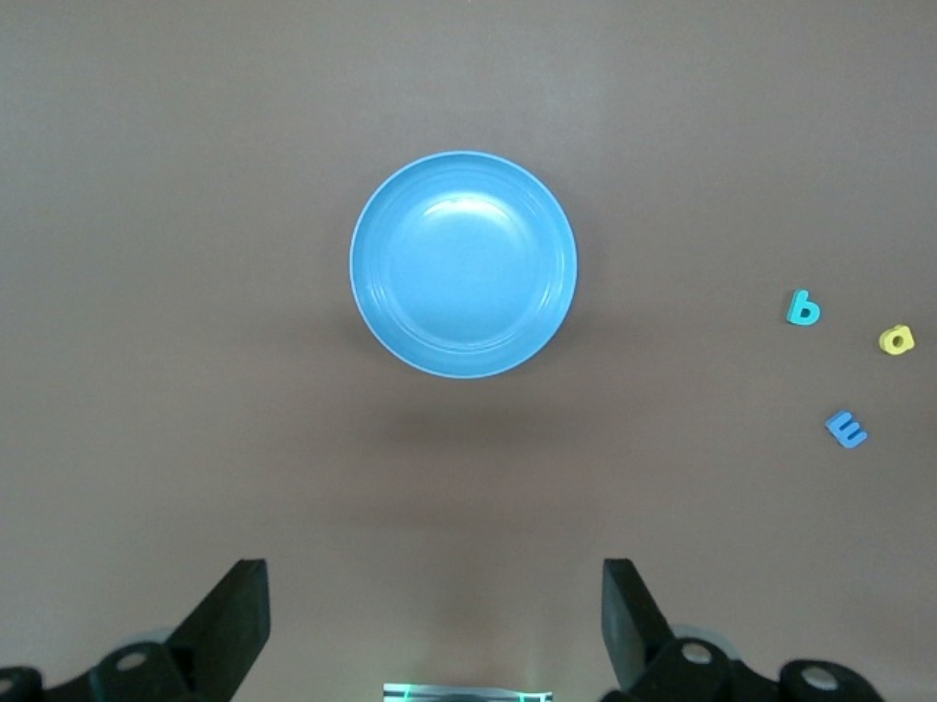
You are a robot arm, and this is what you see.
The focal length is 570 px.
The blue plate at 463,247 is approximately 20 centimeters in width.
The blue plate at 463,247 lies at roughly 51 centimeters from the camera.
